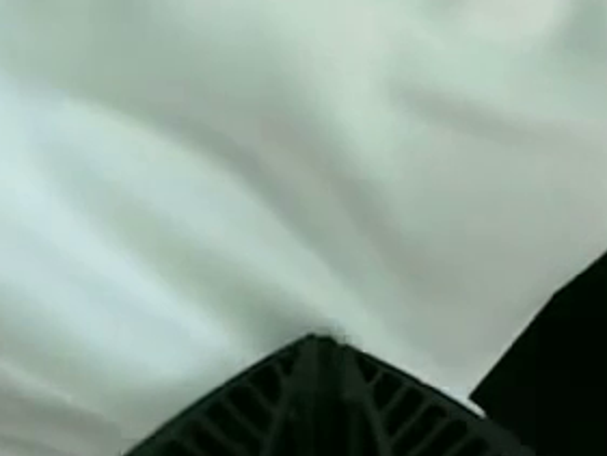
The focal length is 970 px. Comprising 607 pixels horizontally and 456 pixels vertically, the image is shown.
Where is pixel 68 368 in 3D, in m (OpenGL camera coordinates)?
(-0.031, -0.019, -0.135)

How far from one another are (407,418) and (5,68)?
72mm

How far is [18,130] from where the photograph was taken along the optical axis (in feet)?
0.454

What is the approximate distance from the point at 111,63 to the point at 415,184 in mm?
45

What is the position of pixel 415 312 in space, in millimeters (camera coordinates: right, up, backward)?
(17, -13, -144)

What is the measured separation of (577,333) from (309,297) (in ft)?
0.134

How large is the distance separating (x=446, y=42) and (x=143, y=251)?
0.172 feet

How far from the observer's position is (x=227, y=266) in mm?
140

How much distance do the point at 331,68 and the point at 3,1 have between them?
0.147 feet

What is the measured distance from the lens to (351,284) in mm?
143

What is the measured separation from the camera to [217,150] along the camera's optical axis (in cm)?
14.0

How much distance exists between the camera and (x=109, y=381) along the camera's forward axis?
0.136 m

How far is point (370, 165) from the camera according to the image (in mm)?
139

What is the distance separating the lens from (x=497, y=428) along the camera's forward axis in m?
0.112

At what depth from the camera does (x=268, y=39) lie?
13.7 cm

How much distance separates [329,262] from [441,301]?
0.018 m

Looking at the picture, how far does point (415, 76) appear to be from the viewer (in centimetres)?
14.0

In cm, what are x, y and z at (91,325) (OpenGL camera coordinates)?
(-2.8, -1.3, -13.6)
